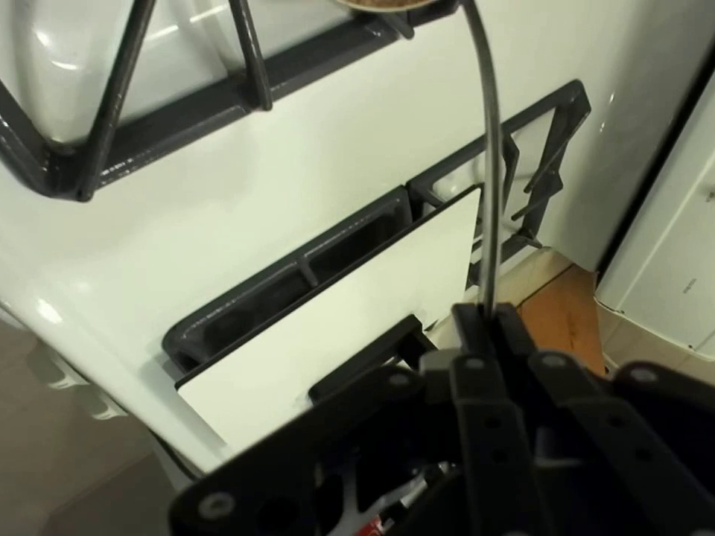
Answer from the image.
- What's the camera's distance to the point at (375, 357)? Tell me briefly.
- 56.6 cm from the camera.
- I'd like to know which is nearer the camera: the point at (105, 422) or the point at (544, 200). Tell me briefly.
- The point at (544, 200), by the look of it.
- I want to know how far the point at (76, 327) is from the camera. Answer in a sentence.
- Its depth is about 34.8 cm.
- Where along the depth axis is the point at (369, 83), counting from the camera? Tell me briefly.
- 36.1 cm.
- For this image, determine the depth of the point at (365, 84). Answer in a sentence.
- It's roughly 36.0 cm from the lens.
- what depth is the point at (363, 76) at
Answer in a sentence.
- It's 35.4 cm away.
